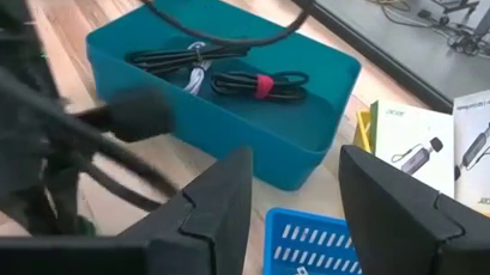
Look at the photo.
**Question:** The blue basket at x=308, y=240 - right of the hand or not? Reply YES or NO.
**Answer:** YES

**Question:** How far must I push the gripper forward so the fingertips line up with the red strap? Reply in plain English.
**Answer:** Around 327 millimeters to go.

**Question:** aim check on the red strap, tolerance 50 millimeters
Reply YES or NO.
**Answer:** NO

**Question:** Tool tip moves 300 millimeters along its heading. Still short of the blue basket at x=308, y=240 afterwards? Reply YES or NO.
**Answer:** NO

